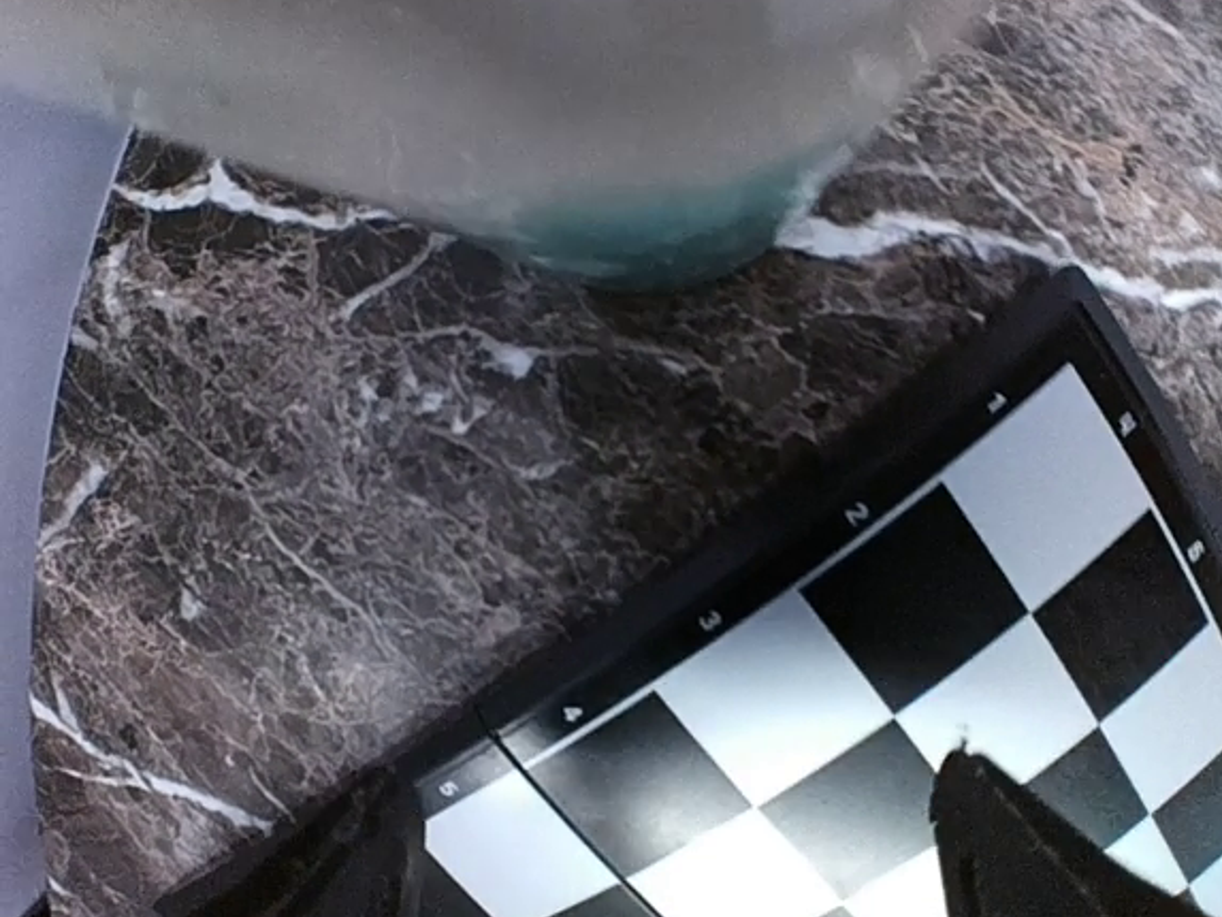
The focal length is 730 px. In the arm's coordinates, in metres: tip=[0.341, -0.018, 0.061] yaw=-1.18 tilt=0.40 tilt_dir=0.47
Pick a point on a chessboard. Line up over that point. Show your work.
Chessboard: at (1016, 591)
Going straight down, the gripper lands at: (686, 706)
Error right in the picture ≈ 0.061 m
Error up in the picture ≈ 0.019 m
Picture right, in the arm's axes = (cos(yaw), sin(yaw)) = (cos(-1.18), sin(-1.18)) = (0.381, -0.925)
Picture up, in the arm's axes = (-sin(yaw), cos(yaw)) = (0.925, 0.381)
Move = error right × picture right + error up × picture up = 0.061 × (0.381, -0.925) + 0.019 × (0.925, 0.381) = (0.041, -0.049) m
Goal = tip + move = (0.341, -0.018) + (0.041, -0.049) = (0.382, -0.067) m
Length of the move = √(0.041² + (-0.049)²) = 0.064 m
Already lined up (within 0.02 m)? 0.064 ≥ 0.02, so no
